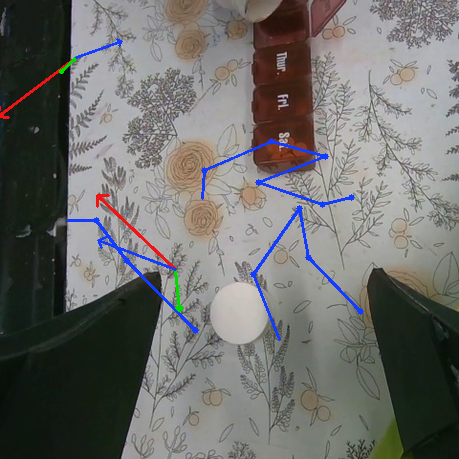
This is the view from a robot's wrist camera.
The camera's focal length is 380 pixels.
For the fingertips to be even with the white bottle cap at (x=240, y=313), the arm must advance 0.031 metres.
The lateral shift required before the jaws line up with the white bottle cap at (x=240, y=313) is 0.016 metres to the left.
